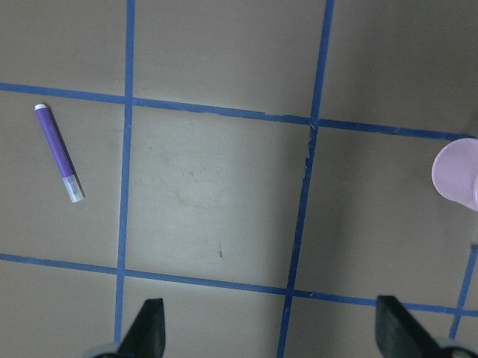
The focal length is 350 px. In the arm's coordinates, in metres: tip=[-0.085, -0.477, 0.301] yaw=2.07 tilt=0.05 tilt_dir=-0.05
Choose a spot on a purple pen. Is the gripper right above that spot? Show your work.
Purple pen: at (42, 112)
Where the gripper would land: (257, 187)
Offset right in the image ≈ -0.274 m
Offset up in the image ≈ 0.106 m
Image right, in the arm's axes = (cos(yaw), sin(yaw)) = (cos(2.07), sin(2.07)) = (-0.479, 0.878)
Image up, in the arm's axes = (-sin(yaw), cos(yaw)) = (-0.878, -0.479)
Move = offset right × image right + offset up × image up = -0.274 × (-0.479, 0.878) + 0.106 × (-0.878, -0.479) = (0.038, -0.291) m
New position = tip + move = (-0.085, -0.477) + (0.038, -0.291) = (-0.047, -0.768) m
Length of the move = √(0.038² + (-0.291)²) = 0.293 m
Lined up (within 0.02 m)? 0.293 ≥ 0.02, so no
